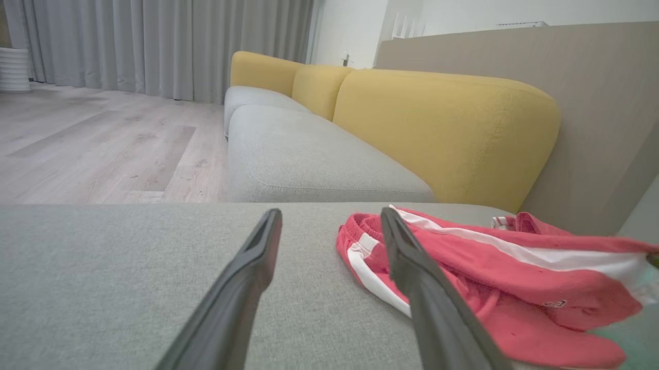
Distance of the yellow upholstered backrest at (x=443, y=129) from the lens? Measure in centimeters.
78.5 cm

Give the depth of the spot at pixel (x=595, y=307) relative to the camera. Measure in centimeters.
23.9 cm

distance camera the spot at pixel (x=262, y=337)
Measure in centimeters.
18.1 cm

